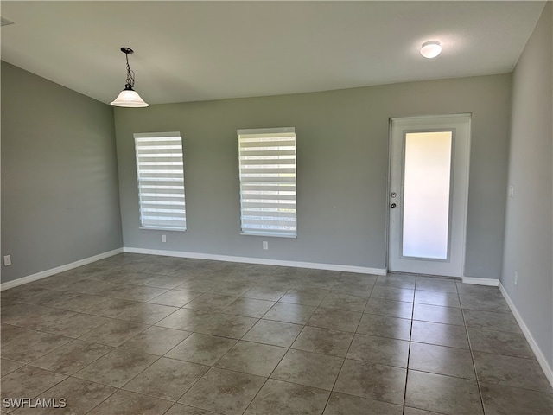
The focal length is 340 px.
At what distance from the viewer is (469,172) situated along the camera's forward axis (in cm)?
386

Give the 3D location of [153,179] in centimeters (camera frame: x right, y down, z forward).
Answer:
(-197, -45, 539)

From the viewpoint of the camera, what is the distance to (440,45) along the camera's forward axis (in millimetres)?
3072

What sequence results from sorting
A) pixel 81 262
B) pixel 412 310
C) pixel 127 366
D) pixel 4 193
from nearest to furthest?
pixel 127 366
pixel 412 310
pixel 4 193
pixel 81 262

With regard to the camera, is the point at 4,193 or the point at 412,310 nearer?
the point at 412,310

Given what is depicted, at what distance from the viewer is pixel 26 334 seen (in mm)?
2924

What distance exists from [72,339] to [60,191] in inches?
102

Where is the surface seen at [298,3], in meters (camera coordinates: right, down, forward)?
(0.17, -1.58, 2.60)

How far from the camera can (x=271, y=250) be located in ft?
16.0

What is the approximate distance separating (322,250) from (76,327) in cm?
294

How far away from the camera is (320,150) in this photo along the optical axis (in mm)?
4434

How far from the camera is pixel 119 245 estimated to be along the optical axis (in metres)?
5.70

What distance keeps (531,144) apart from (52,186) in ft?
17.8

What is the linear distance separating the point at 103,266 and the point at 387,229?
407 cm

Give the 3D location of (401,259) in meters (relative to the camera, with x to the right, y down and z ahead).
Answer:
(1.63, 0.68, 4.39)

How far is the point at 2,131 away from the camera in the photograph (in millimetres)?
3916

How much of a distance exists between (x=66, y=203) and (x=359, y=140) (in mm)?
4118

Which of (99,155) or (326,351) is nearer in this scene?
(326,351)

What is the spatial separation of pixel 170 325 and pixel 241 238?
211 cm

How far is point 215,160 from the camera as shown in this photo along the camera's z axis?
4.99m

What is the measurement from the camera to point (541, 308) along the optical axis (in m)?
2.37

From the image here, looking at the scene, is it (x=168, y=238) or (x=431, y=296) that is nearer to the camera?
(x=431, y=296)

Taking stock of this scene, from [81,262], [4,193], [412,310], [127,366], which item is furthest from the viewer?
[81,262]
